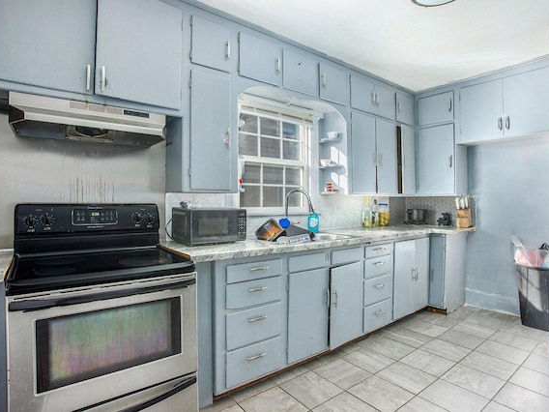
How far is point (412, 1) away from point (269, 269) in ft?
6.79

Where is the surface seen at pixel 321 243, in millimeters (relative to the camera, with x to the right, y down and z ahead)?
(343, 274, 2367)

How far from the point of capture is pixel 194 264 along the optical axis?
68.1 inches

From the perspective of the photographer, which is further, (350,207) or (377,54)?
(350,207)

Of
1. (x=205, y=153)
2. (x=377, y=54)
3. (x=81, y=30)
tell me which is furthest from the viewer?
(x=377, y=54)

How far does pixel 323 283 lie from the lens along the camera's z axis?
2461 mm

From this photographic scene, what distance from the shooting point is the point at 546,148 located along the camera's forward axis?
133 inches

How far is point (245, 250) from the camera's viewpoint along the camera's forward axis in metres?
1.97

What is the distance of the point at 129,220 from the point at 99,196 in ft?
0.98

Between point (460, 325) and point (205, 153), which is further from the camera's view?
point (460, 325)

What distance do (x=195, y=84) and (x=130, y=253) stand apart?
119 centimetres

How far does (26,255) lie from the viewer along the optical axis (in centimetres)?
165

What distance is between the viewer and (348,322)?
2.64 m

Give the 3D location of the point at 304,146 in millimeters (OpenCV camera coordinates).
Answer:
(314, -617, 3339)

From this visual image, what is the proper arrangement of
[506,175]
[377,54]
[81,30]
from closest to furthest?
[81,30]
[377,54]
[506,175]

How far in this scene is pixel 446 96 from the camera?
388 cm

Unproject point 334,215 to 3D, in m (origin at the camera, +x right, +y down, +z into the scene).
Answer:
(0.66, 0.10, 3.56)

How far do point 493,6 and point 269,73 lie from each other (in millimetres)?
1650

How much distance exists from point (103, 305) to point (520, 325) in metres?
3.79

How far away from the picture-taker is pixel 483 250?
3.86 meters

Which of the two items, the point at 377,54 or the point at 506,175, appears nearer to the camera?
the point at 377,54

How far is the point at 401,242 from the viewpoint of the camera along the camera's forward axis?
3226 mm

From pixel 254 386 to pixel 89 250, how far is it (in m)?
1.38
